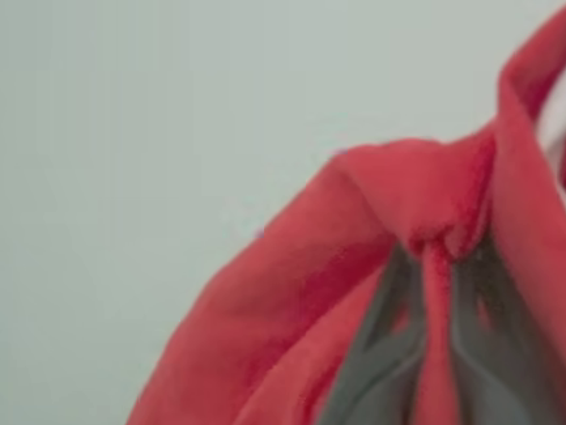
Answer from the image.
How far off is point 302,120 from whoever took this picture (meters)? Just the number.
0.420
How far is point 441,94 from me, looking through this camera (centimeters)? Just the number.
38.4
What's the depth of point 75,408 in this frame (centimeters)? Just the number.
57.0
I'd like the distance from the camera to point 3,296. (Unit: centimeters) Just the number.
55.0
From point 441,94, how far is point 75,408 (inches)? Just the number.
15.8
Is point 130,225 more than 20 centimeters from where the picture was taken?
yes
